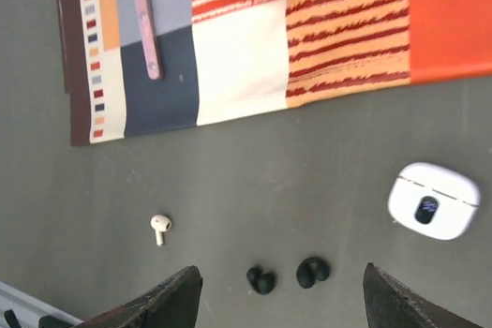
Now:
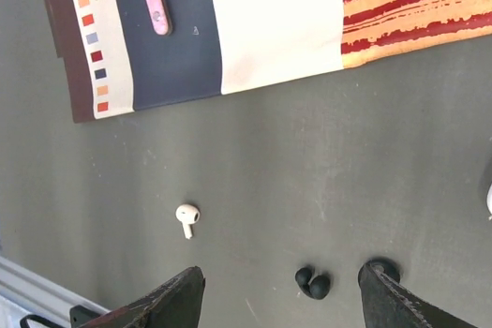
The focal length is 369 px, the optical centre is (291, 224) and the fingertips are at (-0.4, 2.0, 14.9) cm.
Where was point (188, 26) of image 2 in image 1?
[175, 74]
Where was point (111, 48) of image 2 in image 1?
[111, 88]
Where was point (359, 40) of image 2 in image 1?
[298, 88]
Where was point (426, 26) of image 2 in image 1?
[343, 80]
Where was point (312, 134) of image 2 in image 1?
[264, 157]
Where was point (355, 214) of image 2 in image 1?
[296, 220]
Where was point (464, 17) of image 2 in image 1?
[366, 75]
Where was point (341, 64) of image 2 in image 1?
[285, 104]
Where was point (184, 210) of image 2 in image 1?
[158, 219]
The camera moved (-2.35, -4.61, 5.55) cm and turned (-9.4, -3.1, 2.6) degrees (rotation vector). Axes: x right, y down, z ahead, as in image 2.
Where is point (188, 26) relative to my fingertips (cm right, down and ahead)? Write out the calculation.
Same point in image 1: (175, 74)
Lens distortion: small
With the camera's turn undone = (175, 74) rotated by (9.4, 3.1, -2.6) degrees = (179, 7)
Parallax in y = 7 - 26 = -19 px
Pixels from centre = 7 - 224 = -217 px
Depth = (focal length · move down - pixels from centre · move ahead) / parallax = (369 · (-4.61) - (-217) · 5.55) / (-19) = (-1701.09 - (-1204.35)) / (-19) = -496.74 / (-19) = 26.1 cm
Right of the camera ≈ -7.3 cm
Down from the camera ≈ -14.2 cm
Offset = (right, down, depth) - fingertips = (-7.3, -14.2, 26.1) - (-0.4, 2.0, 14.9) = (-6.9, -16.2, 11.2) cm
Is that point where the fingertips would close? no
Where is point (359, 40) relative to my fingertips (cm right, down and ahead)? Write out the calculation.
Same point in image 1: (298, 88)
Lens distortion: small
With the camera's turn undone = (298, 88) rotated by (9.4, 3.1, -2.6) degrees = (311, 13)
Parallax in x = 311 - 359 = -48 px
Pixels from centre = 311 - 291 = 20 px
Depth = (focal length · move right - pixels from centre · move ahead) / parallax = (369 · (-2.35) - 20 · 5.55) / (-48) = (-867.15 - 111) / (-48) = -978.15 / (-48) = 20.4 cm
Right of the camera = (x - centre x) · depth / focal length = (359 - 291) · 20.4 / 369 = 3.8 cm
Down from the camera = (y - centre y) · depth / focal length = (40 - 224) · 20.4 / 369 = -10.2 cm
Offset = (right, down, depth) - fingertips = (3.8, -10.2, 20.4) - (-0.4, 2.0, 14.9) = (4.2, -12.2, 5.5) cm
Is that point where the fingertips would close? no
